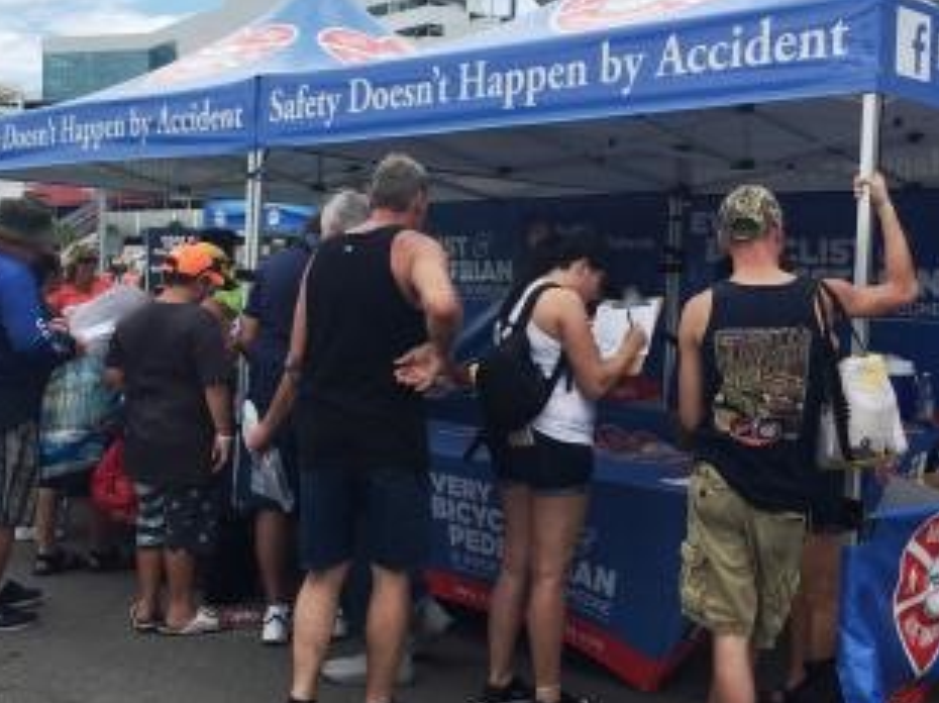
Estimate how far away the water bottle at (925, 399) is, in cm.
653.9
